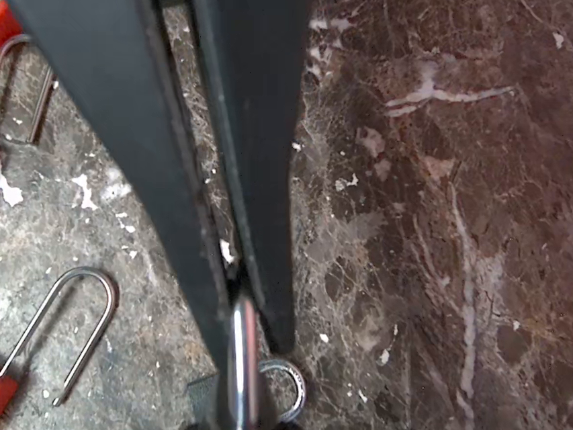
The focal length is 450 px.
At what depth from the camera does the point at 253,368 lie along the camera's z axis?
79 mm

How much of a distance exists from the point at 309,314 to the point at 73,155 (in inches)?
5.59

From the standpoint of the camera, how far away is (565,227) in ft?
0.81

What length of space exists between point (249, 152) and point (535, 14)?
0.27 metres

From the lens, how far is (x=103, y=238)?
0.22 meters

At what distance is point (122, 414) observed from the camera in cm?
20.6

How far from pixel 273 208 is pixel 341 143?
176mm

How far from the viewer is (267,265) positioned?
0.251 ft

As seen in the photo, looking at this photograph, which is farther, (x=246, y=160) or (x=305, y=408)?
(x=305, y=408)

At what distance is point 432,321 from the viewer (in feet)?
0.76

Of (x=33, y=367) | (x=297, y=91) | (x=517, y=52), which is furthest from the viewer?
(x=517, y=52)

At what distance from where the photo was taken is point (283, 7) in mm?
61

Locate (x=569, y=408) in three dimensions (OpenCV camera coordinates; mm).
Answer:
(128, 82, 229)

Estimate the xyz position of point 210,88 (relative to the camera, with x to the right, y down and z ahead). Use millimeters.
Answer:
(-11, -17, 64)

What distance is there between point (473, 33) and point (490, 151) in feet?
0.21

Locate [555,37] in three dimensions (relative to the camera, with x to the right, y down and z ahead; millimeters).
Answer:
(149, -94, 268)

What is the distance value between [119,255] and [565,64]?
259mm

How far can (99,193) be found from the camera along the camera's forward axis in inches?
8.80

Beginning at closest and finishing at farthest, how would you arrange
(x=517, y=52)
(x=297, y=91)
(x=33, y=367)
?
1. (x=297, y=91)
2. (x=33, y=367)
3. (x=517, y=52)

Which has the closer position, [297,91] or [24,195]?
[297,91]

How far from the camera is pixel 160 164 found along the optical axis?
0.06 metres

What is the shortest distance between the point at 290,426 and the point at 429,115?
19.8cm

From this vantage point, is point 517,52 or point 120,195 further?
point 517,52
